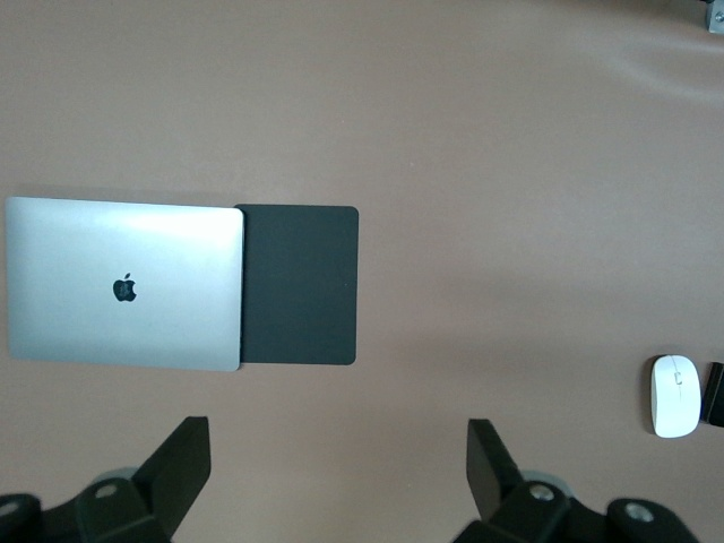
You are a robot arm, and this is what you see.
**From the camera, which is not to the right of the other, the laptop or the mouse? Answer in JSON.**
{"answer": "the laptop"}

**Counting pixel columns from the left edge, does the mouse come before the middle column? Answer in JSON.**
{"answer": "no"}

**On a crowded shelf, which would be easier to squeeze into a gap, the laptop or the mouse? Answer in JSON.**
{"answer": "the mouse"}

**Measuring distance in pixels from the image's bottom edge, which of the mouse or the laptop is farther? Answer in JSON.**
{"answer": "the laptop"}

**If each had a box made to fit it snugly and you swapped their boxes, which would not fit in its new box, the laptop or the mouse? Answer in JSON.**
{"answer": "the laptop"}

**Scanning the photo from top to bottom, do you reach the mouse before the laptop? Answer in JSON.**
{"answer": "no"}

